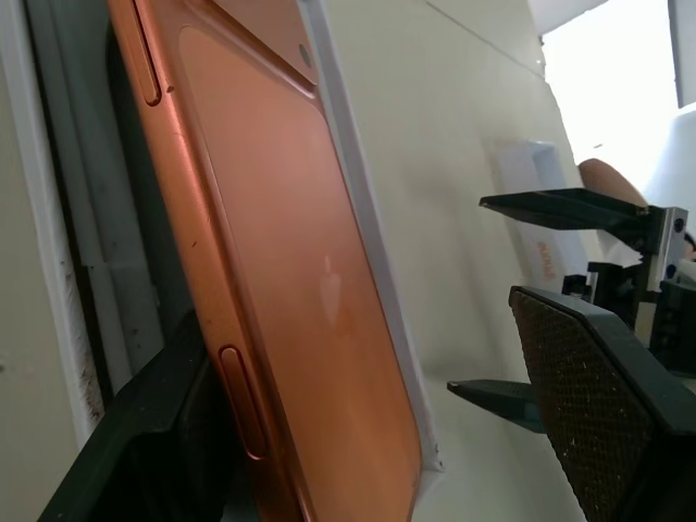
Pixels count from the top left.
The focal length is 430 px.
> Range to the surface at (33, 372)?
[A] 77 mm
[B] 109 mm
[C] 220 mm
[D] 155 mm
[A] 77 mm
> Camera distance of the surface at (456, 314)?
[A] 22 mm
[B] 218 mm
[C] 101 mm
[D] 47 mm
[B] 218 mm
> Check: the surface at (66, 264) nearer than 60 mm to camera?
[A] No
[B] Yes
[A] No
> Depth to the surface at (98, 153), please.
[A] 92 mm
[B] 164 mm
[A] 92 mm
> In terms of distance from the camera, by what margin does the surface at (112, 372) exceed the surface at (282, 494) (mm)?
22 mm.
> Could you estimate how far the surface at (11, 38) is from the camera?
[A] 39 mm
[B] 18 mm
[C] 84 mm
[C] 84 mm
